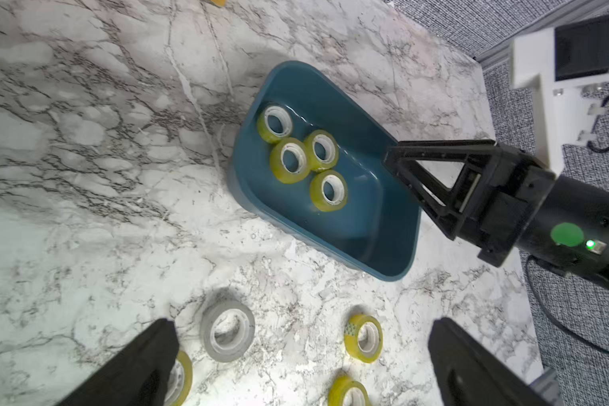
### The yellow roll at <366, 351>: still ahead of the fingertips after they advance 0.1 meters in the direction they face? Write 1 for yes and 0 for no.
1

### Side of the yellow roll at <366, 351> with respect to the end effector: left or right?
right

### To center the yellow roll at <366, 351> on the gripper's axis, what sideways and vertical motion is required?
right by 0.080 meters, down by 0.226 meters

